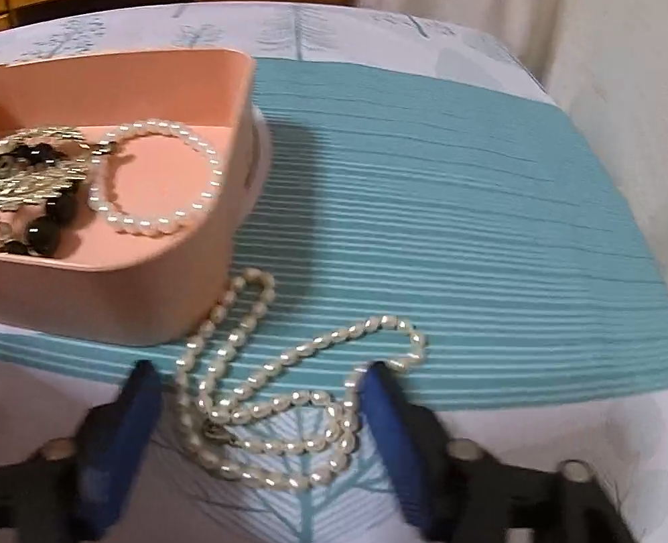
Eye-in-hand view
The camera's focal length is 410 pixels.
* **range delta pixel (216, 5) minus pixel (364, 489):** 21 centimetres.
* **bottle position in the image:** Bottle not found.
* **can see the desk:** Yep.
